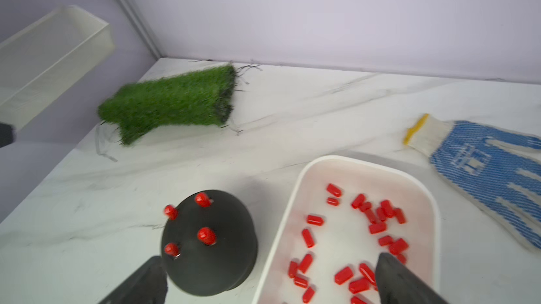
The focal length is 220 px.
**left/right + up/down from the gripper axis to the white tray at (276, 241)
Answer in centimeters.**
0.9 cm right, 13.1 cm down

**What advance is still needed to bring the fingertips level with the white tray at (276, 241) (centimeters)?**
12.3 cm

